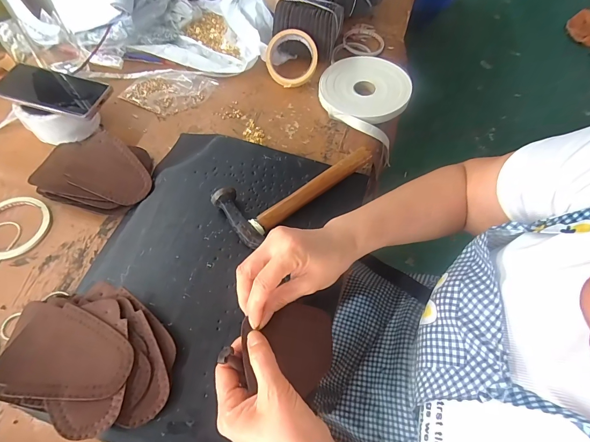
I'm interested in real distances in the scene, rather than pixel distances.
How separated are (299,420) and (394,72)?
0.58 metres

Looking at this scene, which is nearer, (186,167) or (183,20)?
(186,167)

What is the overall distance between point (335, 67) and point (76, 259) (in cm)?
52.7

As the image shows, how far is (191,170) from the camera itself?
469 mm

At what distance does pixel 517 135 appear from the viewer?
4.962ft

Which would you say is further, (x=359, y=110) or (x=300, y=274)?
(x=359, y=110)

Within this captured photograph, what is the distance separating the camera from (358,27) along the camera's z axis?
682mm

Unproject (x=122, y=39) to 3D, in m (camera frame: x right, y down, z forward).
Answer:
(-0.325, -0.341, 0.587)

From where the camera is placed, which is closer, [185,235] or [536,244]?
[536,244]

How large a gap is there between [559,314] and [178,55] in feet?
2.21

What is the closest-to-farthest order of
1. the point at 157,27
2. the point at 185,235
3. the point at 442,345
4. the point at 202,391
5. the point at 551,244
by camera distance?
the point at 551,244 < the point at 442,345 < the point at 202,391 < the point at 185,235 < the point at 157,27

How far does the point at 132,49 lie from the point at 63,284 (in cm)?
45.4

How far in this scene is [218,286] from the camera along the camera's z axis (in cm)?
39.3

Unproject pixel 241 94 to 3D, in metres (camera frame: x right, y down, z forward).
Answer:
(-0.098, -0.234, 0.577)

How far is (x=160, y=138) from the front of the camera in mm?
525

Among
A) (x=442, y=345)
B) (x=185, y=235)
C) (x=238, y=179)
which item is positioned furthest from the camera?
(x=238, y=179)

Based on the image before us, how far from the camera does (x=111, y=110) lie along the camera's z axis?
554 mm

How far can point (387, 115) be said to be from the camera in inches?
20.68

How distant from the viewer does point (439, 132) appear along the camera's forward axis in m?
1.42

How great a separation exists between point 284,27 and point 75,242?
1.636 ft

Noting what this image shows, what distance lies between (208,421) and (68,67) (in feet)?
2.07

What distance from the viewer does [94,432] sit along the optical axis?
29.9 cm

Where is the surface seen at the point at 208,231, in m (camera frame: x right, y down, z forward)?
(-0.118, 0.015, 0.426)
